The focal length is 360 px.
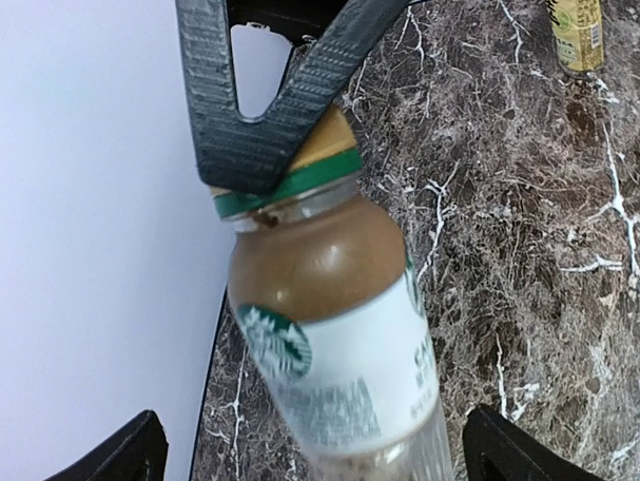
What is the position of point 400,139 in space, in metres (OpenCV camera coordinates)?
(0.116, -0.144, 0.499)

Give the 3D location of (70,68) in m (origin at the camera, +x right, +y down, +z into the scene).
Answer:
(-0.388, -0.271, 0.426)

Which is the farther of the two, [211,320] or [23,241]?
[211,320]

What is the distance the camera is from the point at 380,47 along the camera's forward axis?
1.920 ft

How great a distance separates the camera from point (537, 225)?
0.35m

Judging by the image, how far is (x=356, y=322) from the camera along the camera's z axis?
2.83 inches

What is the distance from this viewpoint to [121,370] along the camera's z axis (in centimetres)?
50.4

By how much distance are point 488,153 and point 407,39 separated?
0.28 meters

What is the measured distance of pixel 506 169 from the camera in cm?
38.8

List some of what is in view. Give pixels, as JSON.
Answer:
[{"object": "clear bottle", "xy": [337, 303]}]

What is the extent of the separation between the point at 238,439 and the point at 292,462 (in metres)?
0.12

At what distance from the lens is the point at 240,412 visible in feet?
1.74

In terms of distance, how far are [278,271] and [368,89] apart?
57.0cm

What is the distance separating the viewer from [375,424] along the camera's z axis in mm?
77

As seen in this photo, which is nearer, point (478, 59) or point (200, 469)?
point (478, 59)

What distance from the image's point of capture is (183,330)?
1.955ft

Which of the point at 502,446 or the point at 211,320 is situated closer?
the point at 502,446

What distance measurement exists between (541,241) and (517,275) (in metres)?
0.05
